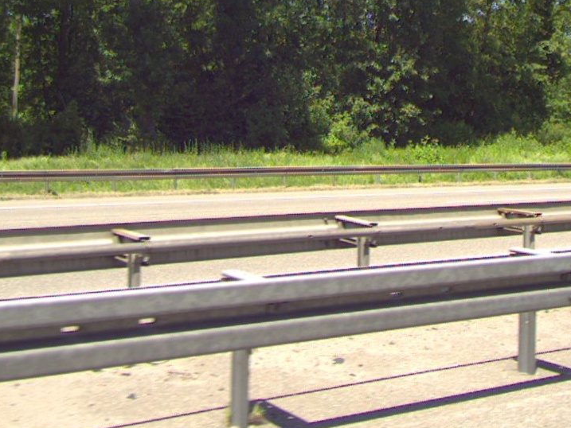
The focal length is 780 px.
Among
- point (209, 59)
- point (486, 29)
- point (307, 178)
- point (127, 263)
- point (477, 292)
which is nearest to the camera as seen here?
point (477, 292)

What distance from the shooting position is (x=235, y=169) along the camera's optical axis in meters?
25.0

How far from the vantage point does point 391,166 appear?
1120 inches

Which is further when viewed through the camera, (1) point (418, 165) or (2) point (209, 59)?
(2) point (209, 59)

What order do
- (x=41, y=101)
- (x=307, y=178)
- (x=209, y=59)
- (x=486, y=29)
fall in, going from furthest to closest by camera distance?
(x=486, y=29) → (x=209, y=59) → (x=41, y=101) → (x=307, y=178)

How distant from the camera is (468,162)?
30.7 metres

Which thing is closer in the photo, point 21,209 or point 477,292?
point 477,292

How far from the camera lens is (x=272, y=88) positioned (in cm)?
4177

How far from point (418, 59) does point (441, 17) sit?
17.0 ft

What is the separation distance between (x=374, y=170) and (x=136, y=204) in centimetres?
1334

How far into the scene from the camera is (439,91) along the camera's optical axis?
51.0 m

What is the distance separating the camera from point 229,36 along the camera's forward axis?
138ft

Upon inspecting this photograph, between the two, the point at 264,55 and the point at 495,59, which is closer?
the point at 264,55

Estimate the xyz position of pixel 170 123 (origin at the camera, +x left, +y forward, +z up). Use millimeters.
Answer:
(6047, 40748, 4574)

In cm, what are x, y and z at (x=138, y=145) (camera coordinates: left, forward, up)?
(655, 3462, 296)

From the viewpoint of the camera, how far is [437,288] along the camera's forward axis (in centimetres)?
424

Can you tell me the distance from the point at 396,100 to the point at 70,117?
61.7 ft

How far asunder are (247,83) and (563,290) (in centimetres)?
3826

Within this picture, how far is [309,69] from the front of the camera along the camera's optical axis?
141 ft

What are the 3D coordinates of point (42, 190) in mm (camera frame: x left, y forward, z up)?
(6689, 21477, 632)

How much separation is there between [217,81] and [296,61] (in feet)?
20.6

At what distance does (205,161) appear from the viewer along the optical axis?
28991 millimetres

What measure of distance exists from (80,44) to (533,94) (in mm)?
32952
